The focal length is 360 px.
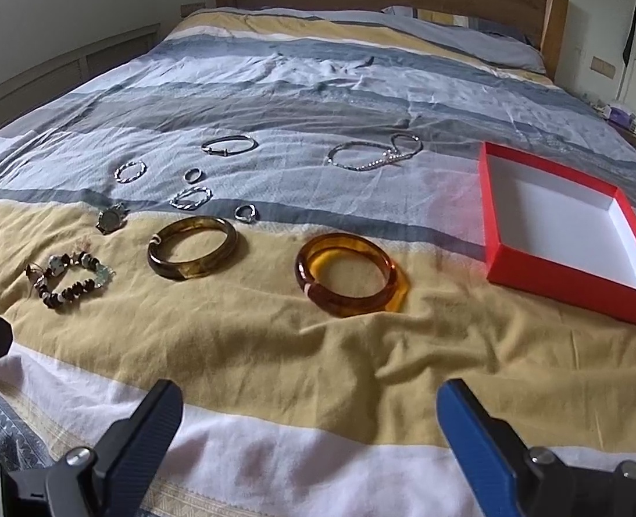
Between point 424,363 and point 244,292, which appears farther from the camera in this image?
point 244,292

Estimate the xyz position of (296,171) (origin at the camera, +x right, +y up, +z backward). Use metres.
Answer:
(-0.023, 0.095, -0.379)

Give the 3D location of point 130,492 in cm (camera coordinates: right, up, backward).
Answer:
(-4.6, -5.6, -6.4)

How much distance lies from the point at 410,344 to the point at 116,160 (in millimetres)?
412

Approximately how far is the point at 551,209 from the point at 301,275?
317mm

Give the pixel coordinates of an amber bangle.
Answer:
(350, 272)

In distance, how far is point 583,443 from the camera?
0.520 feet

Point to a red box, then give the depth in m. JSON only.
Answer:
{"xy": [573, 235], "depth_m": 0.323}

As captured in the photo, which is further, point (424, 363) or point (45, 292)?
point (45, 292)

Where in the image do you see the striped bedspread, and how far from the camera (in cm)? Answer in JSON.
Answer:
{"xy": [315, 357], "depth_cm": 20.9}

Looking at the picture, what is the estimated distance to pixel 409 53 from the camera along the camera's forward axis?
1.080 m

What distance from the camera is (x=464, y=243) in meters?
0.301

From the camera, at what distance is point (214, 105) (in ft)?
1.808

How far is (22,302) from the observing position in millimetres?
232

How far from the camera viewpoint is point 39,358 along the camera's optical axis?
193 millimetres

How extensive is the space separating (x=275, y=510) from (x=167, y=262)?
0.622 feet

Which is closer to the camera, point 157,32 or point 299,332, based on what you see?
point 299,332

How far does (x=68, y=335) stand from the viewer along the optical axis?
205 mm

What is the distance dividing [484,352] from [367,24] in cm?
148.7

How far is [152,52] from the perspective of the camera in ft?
3.564
